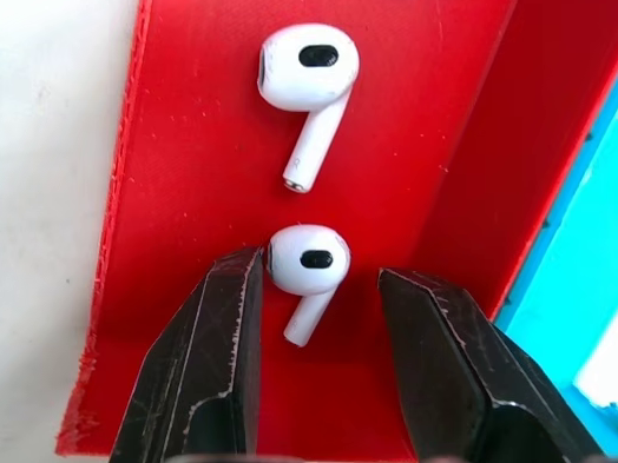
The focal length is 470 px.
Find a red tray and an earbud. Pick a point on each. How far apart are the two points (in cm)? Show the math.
Red tray: pixel (204, 147), depth ≈ 9.1 cm
Earbud: pixel (311, 59), depth ≈ 7.8 cm
Gap across the image ≈ 2.4 cm
Depth gap = 9.1 − 7.8 = 1.3 cm
Distance = √(gap across the image² + depth gap²) = √(2.4² + 1.3²) = 2.7 cm
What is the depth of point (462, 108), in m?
0.10
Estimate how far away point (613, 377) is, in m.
0.16
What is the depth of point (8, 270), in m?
0.09
